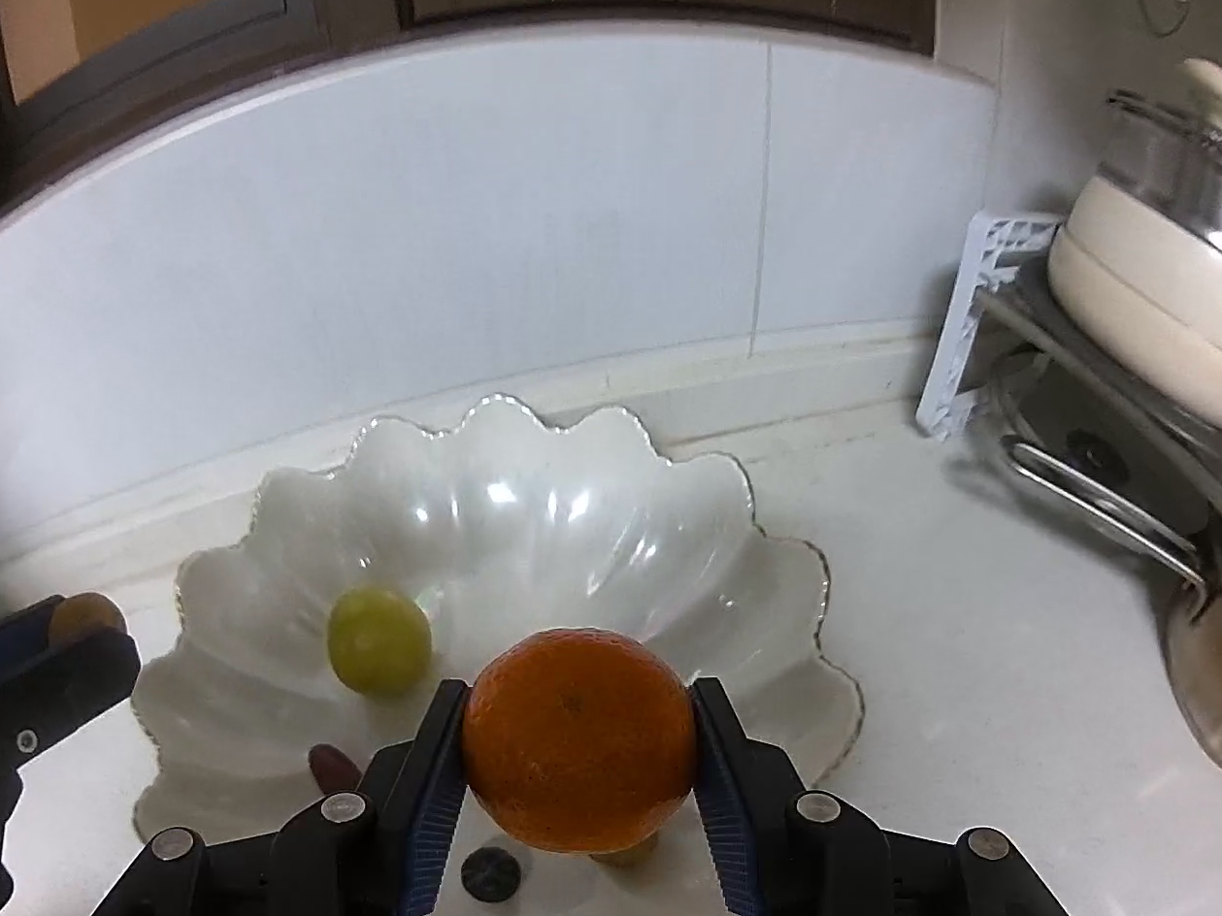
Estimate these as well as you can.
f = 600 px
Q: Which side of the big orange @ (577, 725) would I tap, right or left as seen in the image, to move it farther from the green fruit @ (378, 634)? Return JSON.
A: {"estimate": "left"}
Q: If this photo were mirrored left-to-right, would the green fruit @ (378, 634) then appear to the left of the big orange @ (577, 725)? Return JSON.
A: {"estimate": "no"}
